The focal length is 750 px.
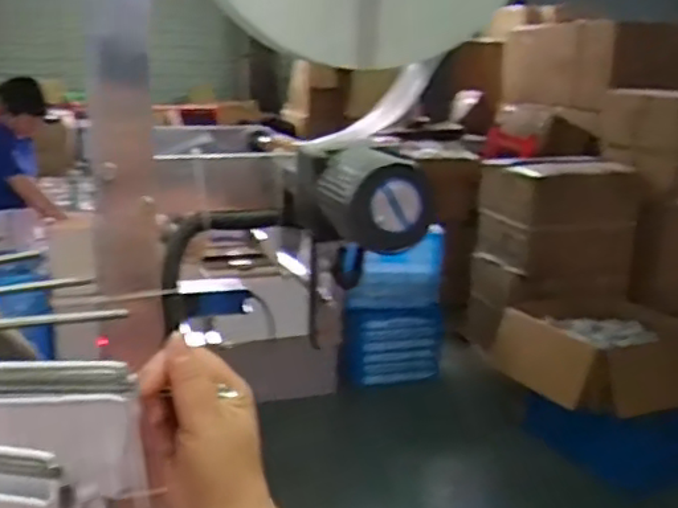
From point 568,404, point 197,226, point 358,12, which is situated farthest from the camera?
point 568,404

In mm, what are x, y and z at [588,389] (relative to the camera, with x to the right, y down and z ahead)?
(909, 495, 2795)

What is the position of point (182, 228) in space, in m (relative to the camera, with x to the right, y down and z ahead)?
(-0.134, -0.022, 0.636)

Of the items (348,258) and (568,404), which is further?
(568,404)

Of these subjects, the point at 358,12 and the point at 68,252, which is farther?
the point at 68,252

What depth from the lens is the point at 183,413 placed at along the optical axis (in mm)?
410

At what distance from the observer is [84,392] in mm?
425

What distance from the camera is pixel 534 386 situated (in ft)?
9.301

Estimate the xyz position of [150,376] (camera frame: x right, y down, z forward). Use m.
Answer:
(-0.106, 0.069, 0.417)

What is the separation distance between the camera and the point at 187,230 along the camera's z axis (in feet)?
2.098

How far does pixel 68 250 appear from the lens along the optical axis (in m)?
1.456

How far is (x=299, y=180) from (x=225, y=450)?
27.0 centimetres

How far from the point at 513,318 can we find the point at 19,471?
253.0 centimetres

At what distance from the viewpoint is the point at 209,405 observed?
408 millimetres

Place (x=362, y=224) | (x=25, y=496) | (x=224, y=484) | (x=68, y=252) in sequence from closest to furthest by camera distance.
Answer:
(x=25, y=496)
(x=224, y=484)
(x=362, y=224)
(x=68, y=252)

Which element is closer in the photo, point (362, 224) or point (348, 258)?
point (362, 224)

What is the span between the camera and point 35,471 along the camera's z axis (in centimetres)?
32.0

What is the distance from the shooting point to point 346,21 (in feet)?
2.533

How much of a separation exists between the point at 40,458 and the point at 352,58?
58.1 cm

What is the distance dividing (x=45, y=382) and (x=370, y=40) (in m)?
0.522

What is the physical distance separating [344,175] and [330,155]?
40 mm

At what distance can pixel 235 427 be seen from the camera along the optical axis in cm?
40.9

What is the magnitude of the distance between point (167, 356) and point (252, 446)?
0.069 meters
